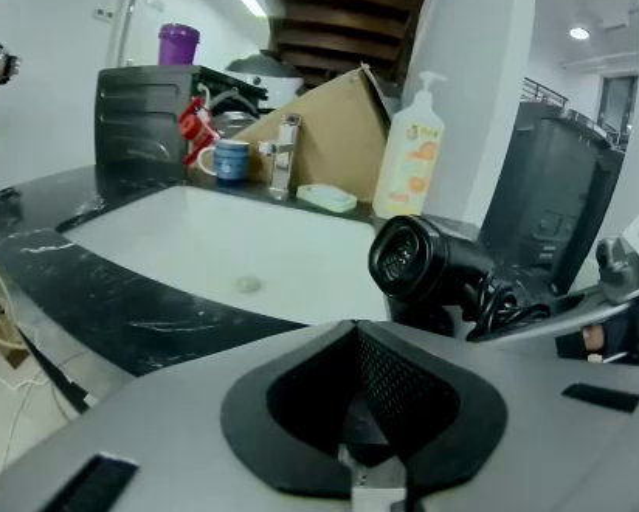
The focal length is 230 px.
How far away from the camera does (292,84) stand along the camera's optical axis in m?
1.20

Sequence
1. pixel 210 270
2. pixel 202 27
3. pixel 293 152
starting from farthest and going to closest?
pixel 202 27
pixel 293 152
pixel 210 270

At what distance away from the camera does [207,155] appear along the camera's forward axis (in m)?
0.47

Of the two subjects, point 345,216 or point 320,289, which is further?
point 345,216

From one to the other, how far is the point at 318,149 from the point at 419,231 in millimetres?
415

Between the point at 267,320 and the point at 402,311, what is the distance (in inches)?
5.10

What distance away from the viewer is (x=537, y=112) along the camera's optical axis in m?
0.56

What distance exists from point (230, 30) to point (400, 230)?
4.27 metres

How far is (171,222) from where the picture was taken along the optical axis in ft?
1.08

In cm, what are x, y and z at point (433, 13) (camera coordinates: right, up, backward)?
(88.2, 194.1, -111.4)

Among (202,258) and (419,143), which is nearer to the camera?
(202,258)

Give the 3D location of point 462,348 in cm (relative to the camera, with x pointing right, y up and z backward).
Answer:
(4.8, -3.4, -7.2)

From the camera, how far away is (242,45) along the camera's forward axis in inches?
113.30

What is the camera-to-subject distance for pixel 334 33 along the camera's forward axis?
61.77 inches

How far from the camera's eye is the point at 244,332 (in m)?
0.19

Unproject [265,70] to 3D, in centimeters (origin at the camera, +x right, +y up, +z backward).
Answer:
(-35.9, 108.0, -112.2)

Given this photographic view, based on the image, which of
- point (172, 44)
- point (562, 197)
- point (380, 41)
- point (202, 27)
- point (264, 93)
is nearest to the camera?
point (172, 44)

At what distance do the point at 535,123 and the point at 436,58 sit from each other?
955 millimetres

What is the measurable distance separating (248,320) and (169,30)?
1033mm

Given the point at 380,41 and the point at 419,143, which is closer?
the point at 419,143

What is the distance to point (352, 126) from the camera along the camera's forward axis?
0.44m

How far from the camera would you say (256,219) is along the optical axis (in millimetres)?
385

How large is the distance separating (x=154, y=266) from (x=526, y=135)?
117.2 centimetres
